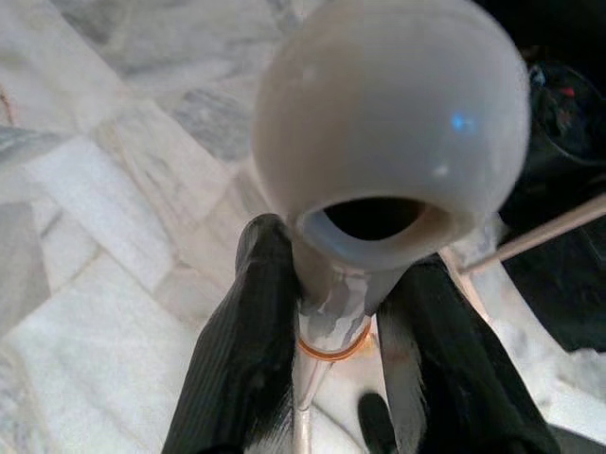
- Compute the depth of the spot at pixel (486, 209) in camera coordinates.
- 69 mm.
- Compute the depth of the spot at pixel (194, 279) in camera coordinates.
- 776 mm.
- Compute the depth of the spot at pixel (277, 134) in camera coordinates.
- 67 mm.
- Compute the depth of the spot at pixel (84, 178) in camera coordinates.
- 789 mm.
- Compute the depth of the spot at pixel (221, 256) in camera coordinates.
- 808 mm.
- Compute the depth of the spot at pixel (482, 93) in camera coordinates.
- 66 mm.
